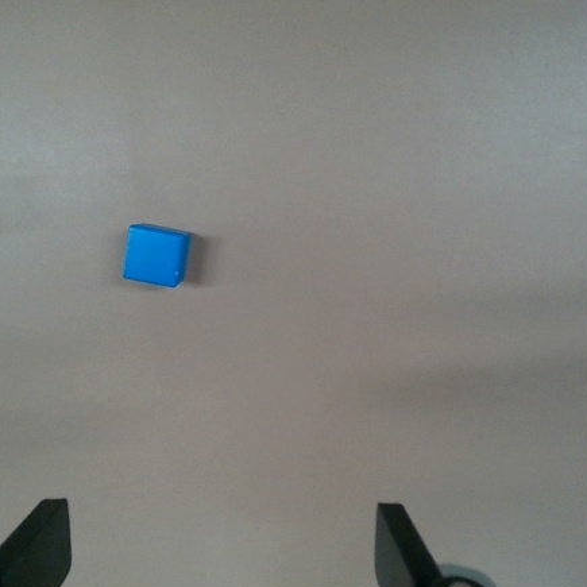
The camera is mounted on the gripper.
Question: Determine the displacement, expressed in the gripper frame, that brings the fingertips to the blue block. Answer in millimeters. Number only. Use signs: + is right and up and forward.
Answer: -81, 88, 319

